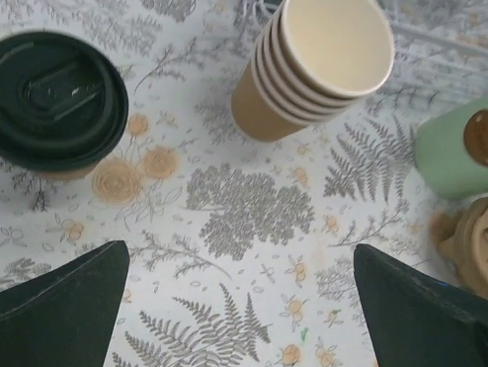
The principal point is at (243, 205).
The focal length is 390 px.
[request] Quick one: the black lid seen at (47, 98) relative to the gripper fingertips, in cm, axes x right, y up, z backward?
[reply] (-11.1, 7.9, -7.2)
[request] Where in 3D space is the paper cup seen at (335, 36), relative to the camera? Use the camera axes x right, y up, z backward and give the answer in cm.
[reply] (6.2, 11.3, -25.8)
